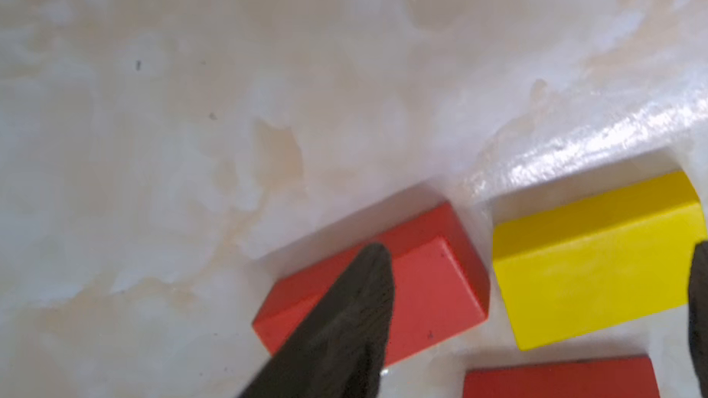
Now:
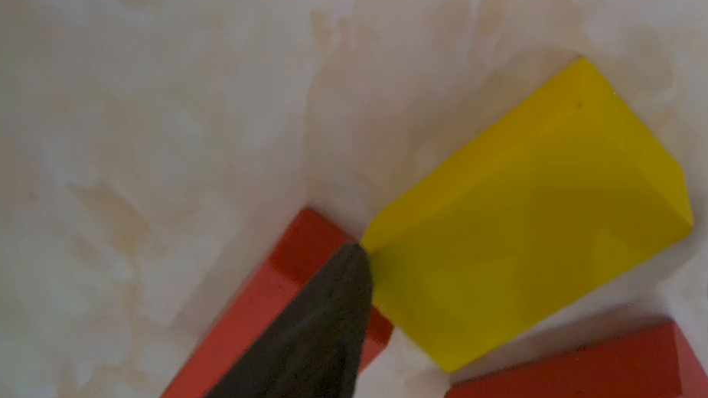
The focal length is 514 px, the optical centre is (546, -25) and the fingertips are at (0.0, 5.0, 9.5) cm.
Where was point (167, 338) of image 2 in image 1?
[242, 271]
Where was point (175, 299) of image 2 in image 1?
[278, 240]
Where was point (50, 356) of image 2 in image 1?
[100, 256]
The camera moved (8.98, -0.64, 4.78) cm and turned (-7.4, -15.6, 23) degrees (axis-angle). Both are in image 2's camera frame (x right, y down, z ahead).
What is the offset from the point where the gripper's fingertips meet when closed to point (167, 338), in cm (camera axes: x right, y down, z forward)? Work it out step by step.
Match in image 1: (242, 271)
Lens distortion: small
Corrected for the turn = (242, 271) rotated by (7.4, 15.6, -23) degrees = (521, 225)
Parallax in x = 521 - 167 = 354 px
Pixels from centre = 521 - 546 = -25 px
Depth = (focal length * move right - pixels from centre * move ahead) / parallax = (514 * 8.98 - (-25) * 4.78) / 354 = (4615.72 - (-119.5)) / 354 = 4735.22 / 354 = 13.4 cm
Right of the camera ~ -9.9 cm
Down from the camera ~ 8.9 cm
Offset = (right, down, depth) - fingertips = (-9.9, 8.9, 13.4) - (0.0, 5.0, 9.5) = (-9.9, 3.9, 3.9) cm
Between the fingers? no
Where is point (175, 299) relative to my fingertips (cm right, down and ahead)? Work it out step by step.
Match in image 1: (278, 240)
Lens distortion: small
Corrected for the turn = (278, 240) rotated by (7.4, 15.6, -23) degrees = (538, 193)
Parallax in x = 538 - 175 = 363 px
Pixels from centre = 538 - 546 = -8 px
Depth = (focal length * move right - pixels from centre * move ahead) / parallax = (514 * 8.98 - (-8) * 4.78) / 363 = (4615.72 - (-38.24)) / 363 = 4653.96 / 363 = 12.8 cm
Right of the camera ~ -9.2 cm
Down from the camera ~ 7.6 cm
Offset = (right, down, depth) - fingertips = (-9.2, 7.6, 12.8) - (0.0, 5.0, 9.5) = (-9.2, 2.6, 3.3) cm
Between the fingers? no
